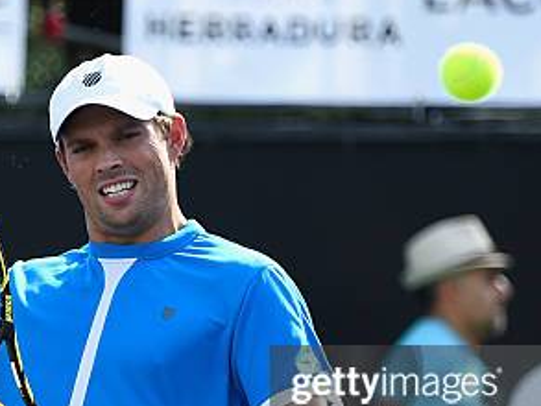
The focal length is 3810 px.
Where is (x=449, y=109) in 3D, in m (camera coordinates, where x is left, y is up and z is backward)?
(-0.53, 0.28, -11.37)

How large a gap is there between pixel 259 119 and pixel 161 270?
5.84 m

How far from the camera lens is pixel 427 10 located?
11.2 m

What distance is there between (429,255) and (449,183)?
38 cm

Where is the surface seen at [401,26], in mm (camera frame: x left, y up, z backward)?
(-384, 517, -11190)

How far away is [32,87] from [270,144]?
3.35 meters

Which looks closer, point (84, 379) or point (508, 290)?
point (84, 379)

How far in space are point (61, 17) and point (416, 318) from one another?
2488mm

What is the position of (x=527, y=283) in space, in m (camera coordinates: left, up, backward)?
(-0.74, -0.23, -11.01)

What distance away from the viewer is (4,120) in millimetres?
11551

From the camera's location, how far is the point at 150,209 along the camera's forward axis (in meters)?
5.92

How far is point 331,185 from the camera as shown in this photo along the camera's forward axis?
11.0 m

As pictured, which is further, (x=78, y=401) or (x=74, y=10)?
(x=74, y=10)

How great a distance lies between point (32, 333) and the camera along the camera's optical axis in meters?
5.94

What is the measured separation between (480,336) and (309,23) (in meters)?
1.12

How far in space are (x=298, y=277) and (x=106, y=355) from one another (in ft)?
17.0

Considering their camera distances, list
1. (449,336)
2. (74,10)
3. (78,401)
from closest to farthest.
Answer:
(78,401), (449,336), (74,10)

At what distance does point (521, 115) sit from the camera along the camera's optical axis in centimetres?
1159

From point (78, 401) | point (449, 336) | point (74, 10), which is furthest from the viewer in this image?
point (74, 10)

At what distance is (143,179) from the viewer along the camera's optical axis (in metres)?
5.92

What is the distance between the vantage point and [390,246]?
11.0 meters

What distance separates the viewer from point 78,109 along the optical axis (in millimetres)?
5896

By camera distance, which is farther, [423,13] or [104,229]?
[423,13]
